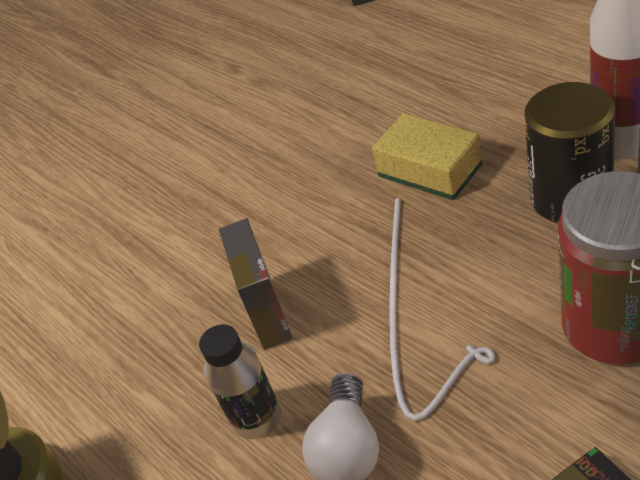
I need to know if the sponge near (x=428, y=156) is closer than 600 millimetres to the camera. no
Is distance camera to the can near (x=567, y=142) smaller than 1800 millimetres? yes
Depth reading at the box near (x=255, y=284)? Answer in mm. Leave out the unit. 713
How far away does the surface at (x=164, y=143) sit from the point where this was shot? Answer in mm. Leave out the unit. 1015
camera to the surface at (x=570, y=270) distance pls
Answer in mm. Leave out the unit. 632
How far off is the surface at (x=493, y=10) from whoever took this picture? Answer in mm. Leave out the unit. 1054
